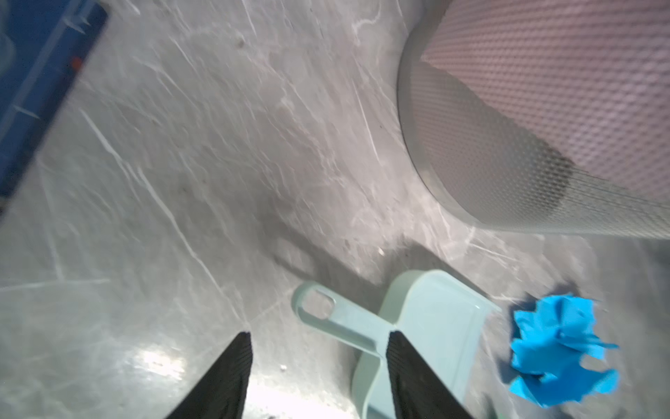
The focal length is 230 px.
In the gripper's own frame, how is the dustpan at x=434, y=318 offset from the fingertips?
3.9 in to the right / 3.0 in down / 3.0 in forward
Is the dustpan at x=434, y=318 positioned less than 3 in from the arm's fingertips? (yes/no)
No
